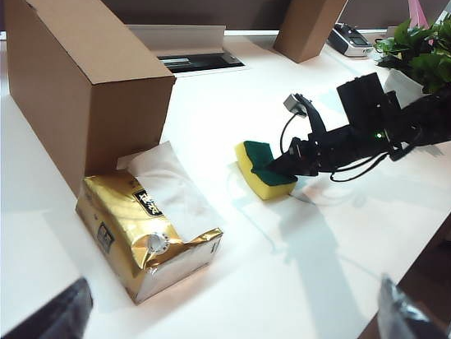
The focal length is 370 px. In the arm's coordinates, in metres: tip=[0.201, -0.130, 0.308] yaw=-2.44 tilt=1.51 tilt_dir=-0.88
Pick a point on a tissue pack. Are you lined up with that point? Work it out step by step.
Tissue pack: at (149, 228)
Spot straight below the gripper: below the image
Offset right in the image ~ -0.054 m
Offset up in the image ~ 0.213 m
Image right, in the arm's axes = (cos(yaw), sin(yaw)) = (cos(-2.44), sin(-2.44)) = (-0.764, -0.645)
Image up, in the arm's axes = (-sin(yaw), cos(yaw)) = (0.645, -0.764)
Move = offset right * image right + offset up * image up = -0.054 * (-0.764, -0.645) + 0.213 * (0.645, -0.764) = (0.179, -0.128) m
New position = tip + move = (0.201, -0.130) + (0.179, -0.128) = (0.380, -0.258) m
Length of the move = sqrt(0.179**2 + (-0.128)**2) = 0.220 m
Lined up (within 0.02 m)? 0.220 >= 0.02, so no
